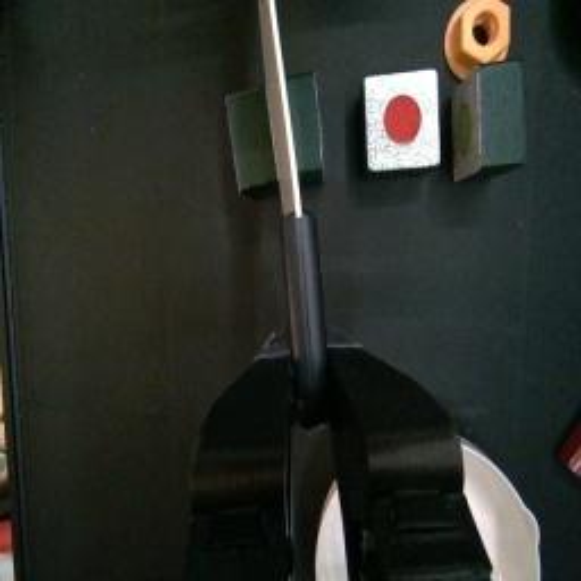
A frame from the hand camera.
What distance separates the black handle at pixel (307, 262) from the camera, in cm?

10.7 centimetres

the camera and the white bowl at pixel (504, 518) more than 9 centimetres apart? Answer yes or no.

yes

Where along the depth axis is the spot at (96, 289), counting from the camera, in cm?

20.9 centimetres

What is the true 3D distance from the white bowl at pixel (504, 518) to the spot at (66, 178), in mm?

283 millimetres

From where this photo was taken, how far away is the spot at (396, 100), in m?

0.168 metres

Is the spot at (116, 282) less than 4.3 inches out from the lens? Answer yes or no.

no

